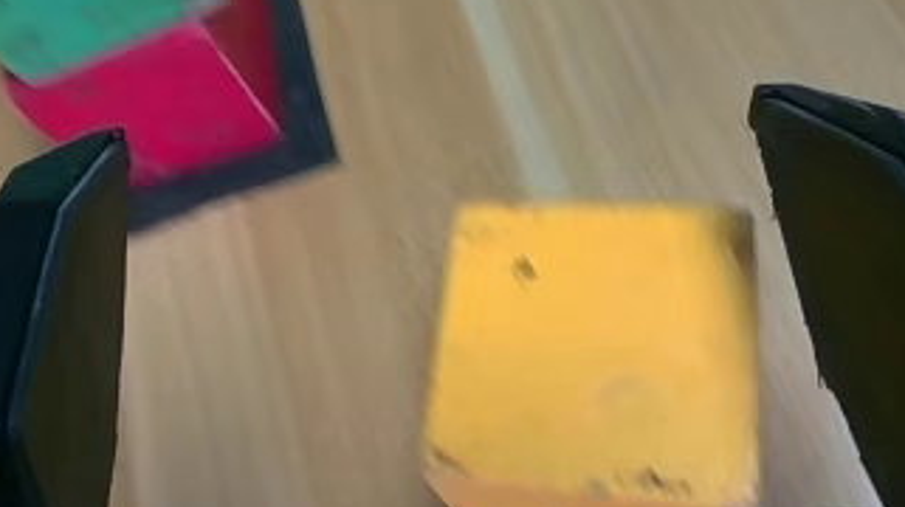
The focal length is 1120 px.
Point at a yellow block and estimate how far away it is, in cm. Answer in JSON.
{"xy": [593, 412], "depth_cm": 13.4}
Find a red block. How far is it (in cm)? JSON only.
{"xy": [190, 94], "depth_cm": 20.4}
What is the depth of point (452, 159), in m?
0.206
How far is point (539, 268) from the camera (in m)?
0.147
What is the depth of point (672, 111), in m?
0.197
